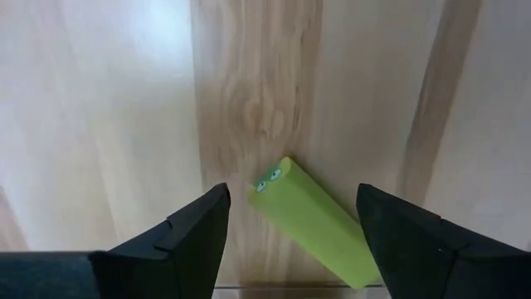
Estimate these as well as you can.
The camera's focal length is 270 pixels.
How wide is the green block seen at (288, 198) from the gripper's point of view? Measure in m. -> Just about 0.025 m.
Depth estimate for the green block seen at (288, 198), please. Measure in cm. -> The green block seen at (288, 198) sits about 11.3 cm away.
